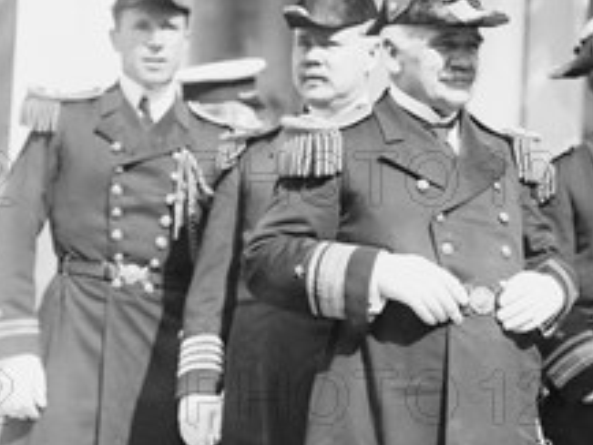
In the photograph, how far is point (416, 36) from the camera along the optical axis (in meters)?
5.69

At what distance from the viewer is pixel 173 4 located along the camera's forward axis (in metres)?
6.82

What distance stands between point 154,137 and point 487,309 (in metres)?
1.58

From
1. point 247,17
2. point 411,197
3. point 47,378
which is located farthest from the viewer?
point 247,17

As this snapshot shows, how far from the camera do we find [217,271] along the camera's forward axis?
6531mm

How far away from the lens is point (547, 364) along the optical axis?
664 cm

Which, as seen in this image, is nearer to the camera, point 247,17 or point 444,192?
point 444,192

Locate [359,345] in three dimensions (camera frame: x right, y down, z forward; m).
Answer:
(0.15, 0.29, 5.59)

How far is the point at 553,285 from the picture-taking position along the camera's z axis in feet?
18.6

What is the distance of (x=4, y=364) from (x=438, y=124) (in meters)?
1.67

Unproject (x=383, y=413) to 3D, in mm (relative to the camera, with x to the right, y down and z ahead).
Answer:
(204, 446, 5531)

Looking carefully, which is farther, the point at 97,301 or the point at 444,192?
the point at 97,301

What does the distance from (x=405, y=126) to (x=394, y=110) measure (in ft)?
0.18

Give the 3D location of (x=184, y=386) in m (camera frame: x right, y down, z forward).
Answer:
(-0.30, 0.44, 6.45)

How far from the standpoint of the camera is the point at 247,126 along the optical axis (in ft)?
24.9

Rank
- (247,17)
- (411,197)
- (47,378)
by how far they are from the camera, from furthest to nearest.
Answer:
1. (247,17)
2. (47,378)
3. (411,197)

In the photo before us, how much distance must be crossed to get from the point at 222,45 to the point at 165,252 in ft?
28.2

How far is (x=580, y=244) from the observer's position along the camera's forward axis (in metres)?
6.94

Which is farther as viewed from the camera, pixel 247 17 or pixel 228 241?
pixel 247 17

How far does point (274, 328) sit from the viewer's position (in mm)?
6542

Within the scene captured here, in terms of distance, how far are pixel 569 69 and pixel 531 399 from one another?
5.91ft

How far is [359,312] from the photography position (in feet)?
17.7

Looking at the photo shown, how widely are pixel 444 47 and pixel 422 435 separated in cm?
93
